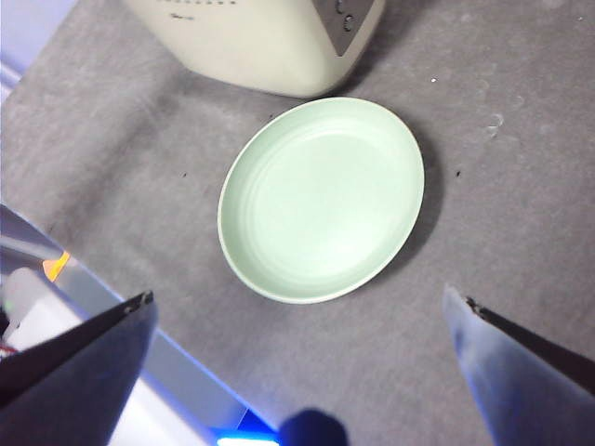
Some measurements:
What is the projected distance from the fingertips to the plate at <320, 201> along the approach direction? Approx. 25.6 centimeters
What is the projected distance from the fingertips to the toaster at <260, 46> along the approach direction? Approx. 28.5 centimeters
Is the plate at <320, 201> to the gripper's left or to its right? Right
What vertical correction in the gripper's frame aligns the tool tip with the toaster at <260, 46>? 8.2 centimeters up
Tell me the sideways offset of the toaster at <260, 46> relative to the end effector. 3.8 centimeters left
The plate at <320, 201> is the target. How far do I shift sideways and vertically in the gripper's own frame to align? 1.5 centimeters right and 5.1 centimeters down
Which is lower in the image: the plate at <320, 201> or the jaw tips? The jaw tips
